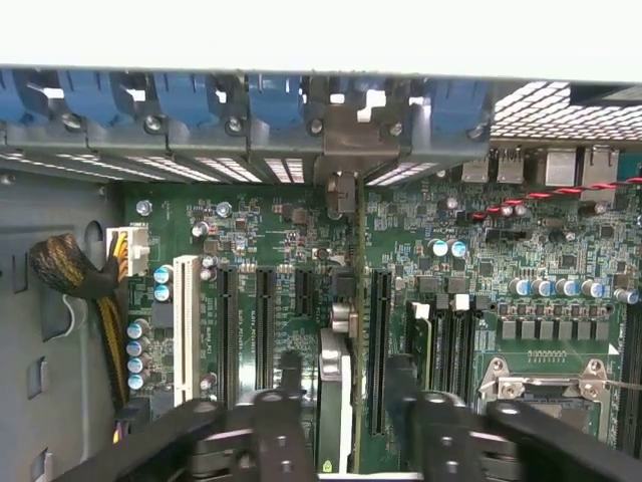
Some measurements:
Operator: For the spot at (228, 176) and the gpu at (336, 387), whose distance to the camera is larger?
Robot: The spot at (228, 176)
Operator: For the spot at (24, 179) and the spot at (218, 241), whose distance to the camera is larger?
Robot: The spot at (218, 241)
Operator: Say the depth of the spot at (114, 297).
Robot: Roughly 19.5 centimetres
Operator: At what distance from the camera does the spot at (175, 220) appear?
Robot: Roughly 20.9 centimetres
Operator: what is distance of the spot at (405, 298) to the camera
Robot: Roughly 21.5 centimetres
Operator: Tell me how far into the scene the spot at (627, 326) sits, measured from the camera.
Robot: Roughly 21.9 centimetres
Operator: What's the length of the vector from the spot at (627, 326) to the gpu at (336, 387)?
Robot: Roughly 18.2 centimetres
